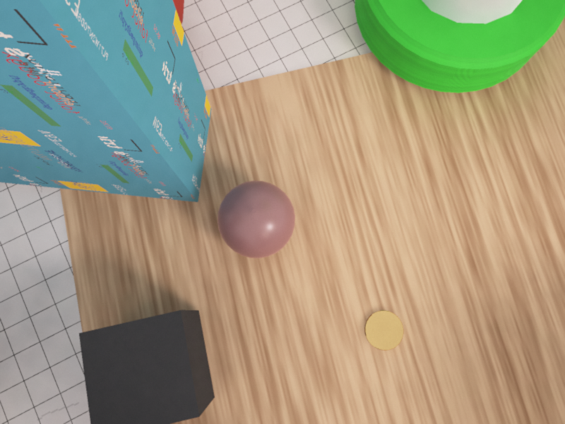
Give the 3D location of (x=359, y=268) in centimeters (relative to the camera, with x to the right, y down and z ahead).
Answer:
(4.2, 3.1, 25.4)

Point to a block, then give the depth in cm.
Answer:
(147, 370), 20.0 cm

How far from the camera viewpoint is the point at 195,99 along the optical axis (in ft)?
0.760

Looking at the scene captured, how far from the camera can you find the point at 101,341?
0.666ft

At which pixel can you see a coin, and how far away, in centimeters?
[383, 330], 24.6 centimeters

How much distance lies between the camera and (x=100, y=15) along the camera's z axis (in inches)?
4.65

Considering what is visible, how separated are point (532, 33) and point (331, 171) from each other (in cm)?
12.7

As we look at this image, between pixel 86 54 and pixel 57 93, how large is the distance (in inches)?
1.11

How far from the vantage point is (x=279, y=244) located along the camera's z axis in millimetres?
229

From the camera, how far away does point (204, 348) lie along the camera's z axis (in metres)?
0.242

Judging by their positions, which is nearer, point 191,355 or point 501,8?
point 191,355

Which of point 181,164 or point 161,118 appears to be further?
point 181,164

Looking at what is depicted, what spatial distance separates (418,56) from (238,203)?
4.90 inches

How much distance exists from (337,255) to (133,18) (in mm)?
161

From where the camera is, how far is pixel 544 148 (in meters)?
0.268

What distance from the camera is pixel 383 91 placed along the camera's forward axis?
0.276 meters

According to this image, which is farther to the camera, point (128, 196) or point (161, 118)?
point (128, 196)

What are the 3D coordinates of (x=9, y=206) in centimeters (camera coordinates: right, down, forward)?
(-15.4, -0.3, 26.3)

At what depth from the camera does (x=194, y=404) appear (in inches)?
7.78
